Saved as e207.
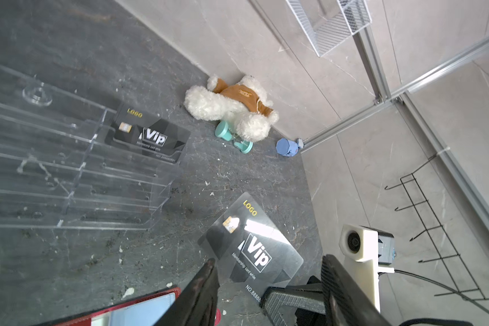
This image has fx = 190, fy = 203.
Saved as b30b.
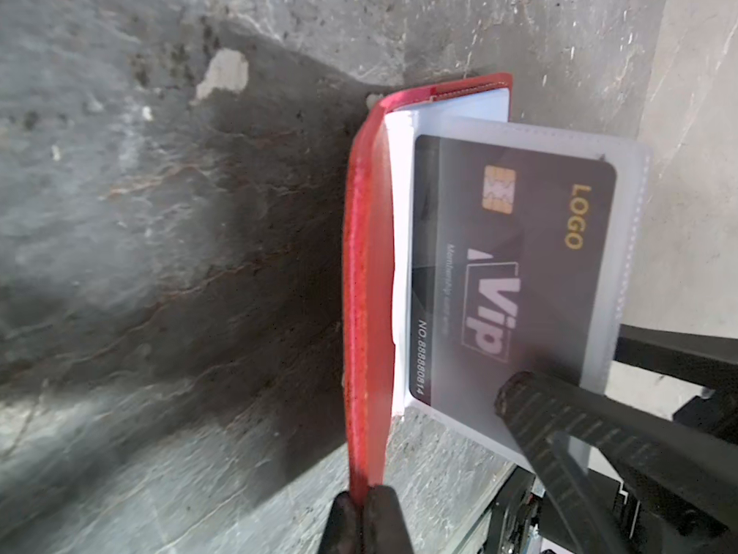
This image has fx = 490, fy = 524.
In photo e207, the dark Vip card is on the left.
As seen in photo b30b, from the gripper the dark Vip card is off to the right.
